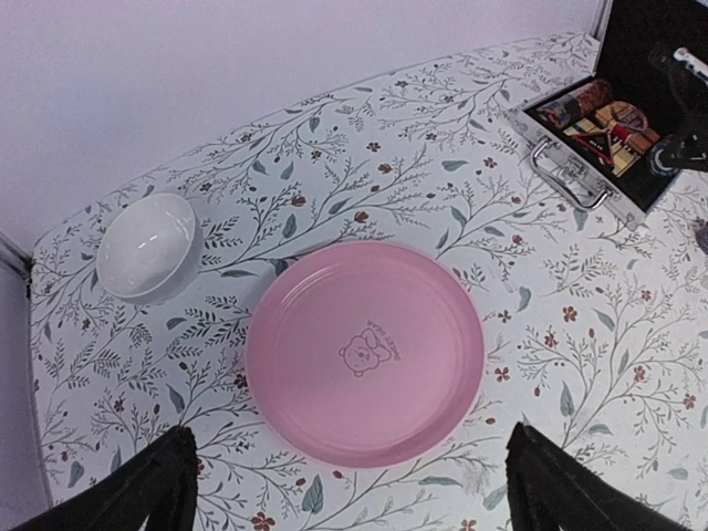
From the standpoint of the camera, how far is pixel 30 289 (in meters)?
0.392

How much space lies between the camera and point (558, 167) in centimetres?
40.8

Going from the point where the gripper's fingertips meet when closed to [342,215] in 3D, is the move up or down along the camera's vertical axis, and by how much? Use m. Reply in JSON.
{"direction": "up", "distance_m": 0.100}

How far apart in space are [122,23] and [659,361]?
25.78 inches

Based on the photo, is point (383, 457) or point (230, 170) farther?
point (230, 170)

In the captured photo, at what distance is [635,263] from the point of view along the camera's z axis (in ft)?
1.089

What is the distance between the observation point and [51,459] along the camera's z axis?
0.276 m

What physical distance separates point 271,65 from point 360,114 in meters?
0.135

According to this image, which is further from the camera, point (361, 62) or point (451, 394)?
point (361, 62)

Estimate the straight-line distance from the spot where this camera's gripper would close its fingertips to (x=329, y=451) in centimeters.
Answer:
20.0

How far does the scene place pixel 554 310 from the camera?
319 millimetres

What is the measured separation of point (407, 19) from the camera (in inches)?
18.05

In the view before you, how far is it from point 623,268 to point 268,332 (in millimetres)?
367

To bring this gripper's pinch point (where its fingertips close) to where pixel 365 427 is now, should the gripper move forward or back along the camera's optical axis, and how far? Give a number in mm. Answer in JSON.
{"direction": "forward", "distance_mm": 188}

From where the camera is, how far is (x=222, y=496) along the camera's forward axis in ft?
0.862

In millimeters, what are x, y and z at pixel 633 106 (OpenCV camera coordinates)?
(411, -224, 411)

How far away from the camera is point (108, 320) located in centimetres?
35.6

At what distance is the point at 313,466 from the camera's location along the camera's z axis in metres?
0.273

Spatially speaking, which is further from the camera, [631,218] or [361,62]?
[361,62]

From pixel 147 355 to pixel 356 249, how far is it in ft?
0.768

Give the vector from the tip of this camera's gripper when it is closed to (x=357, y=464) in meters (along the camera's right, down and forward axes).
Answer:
(0.005, 0.099, 0.159)

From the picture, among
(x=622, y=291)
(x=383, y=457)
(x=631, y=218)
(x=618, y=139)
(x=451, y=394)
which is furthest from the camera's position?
(x=618, y=139)

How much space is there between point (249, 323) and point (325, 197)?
16.0 cm

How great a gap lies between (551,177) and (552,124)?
0.229 feet

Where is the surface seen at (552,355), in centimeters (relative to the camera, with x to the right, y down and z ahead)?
(18.1, 8.5, 29.8)

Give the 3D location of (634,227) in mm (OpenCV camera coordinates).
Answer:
(329, -39, 351)

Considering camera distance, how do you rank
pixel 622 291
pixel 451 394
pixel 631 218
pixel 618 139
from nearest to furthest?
pixel 451 394
pixel 622 291
pixel 631 218
pixel 618 139
